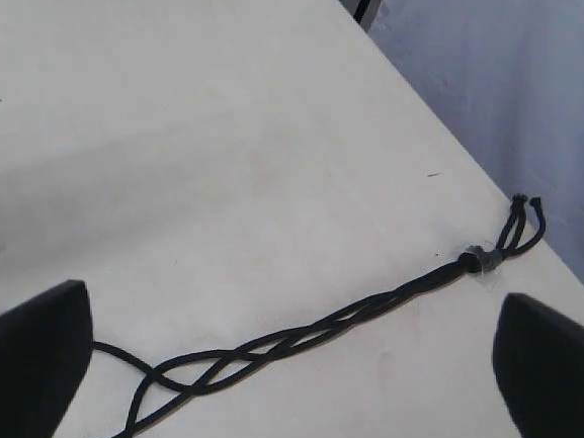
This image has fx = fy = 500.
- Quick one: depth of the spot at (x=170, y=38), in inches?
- 24.4 inches
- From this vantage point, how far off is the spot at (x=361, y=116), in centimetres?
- 64.2 centimetres
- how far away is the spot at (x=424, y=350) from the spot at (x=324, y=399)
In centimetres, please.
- 11.6 centimetres
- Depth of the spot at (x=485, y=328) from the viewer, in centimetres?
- 52.8 centimetres
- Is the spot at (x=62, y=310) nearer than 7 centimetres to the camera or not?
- No
